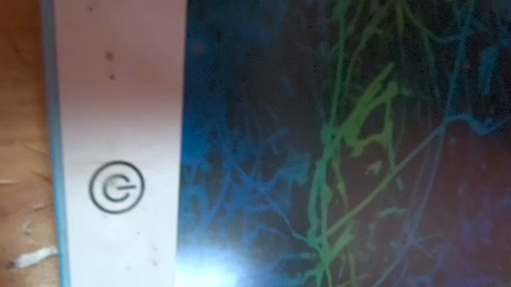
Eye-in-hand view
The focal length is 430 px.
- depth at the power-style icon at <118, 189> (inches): 4.1
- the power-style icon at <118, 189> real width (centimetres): 1.3
